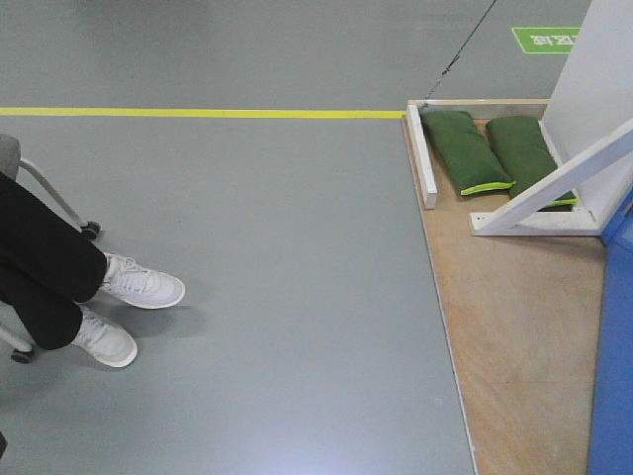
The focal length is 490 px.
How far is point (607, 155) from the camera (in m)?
1.361
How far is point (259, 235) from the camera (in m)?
1.675
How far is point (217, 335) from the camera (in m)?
1.438
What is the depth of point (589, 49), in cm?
161.6
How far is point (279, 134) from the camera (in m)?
2.022
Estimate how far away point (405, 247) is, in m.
1.630
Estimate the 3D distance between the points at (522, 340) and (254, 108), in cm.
141.5
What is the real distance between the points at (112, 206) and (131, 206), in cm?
7.6
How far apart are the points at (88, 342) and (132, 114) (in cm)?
118.6
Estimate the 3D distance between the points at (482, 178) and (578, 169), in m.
0.360
